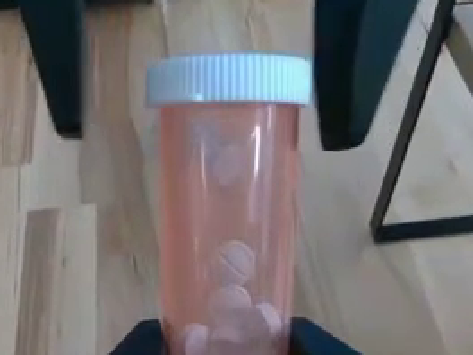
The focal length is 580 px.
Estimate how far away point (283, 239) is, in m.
0.097
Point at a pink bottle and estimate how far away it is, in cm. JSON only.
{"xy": [226, 97], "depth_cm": 8.9}
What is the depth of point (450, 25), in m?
0.212
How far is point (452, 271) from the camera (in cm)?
31.5
